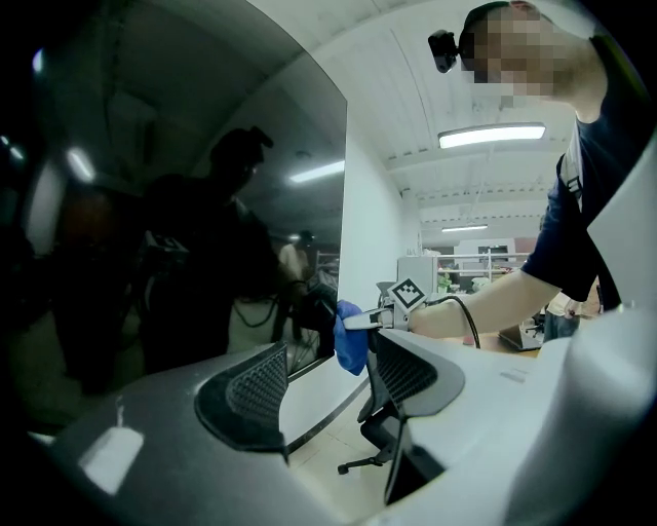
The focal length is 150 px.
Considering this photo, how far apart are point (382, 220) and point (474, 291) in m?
2.153

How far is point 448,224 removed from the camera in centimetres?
381.1

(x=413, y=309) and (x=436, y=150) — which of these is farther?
(x=436, y=150)

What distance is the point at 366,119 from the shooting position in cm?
136.1

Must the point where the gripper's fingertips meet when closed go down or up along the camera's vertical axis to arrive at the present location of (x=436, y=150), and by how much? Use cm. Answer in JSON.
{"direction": "up", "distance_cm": 152.2}

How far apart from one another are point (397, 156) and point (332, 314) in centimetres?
247.1

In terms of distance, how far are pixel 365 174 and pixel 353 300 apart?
48.13 inches

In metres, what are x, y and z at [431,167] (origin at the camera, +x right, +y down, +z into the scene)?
(1.577, -1.451, 1.975)

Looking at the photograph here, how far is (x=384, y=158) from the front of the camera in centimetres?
198.5

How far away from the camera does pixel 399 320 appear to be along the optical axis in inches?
10.92

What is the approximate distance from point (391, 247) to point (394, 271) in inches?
14.13

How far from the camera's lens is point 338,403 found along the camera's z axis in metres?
0.957

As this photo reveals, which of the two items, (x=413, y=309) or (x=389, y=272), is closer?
(x=413, y=309)

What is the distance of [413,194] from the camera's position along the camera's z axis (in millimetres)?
2728

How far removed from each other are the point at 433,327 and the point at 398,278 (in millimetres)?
2033

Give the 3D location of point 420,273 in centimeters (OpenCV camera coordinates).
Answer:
(122.8, 19.2, 196.4)

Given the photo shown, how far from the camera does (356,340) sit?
0.999 ft

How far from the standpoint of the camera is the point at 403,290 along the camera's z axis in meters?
0.306

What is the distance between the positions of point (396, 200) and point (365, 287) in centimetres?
181.9

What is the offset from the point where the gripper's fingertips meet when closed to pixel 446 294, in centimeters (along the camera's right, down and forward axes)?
(119.8, 31.0, 128.4)

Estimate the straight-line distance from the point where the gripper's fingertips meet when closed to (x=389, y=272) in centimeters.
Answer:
190.0

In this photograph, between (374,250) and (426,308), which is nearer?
(426,308)

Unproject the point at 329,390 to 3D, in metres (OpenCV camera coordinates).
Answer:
(-0.017, 0.905, 0.879)

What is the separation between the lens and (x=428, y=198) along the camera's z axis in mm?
2891
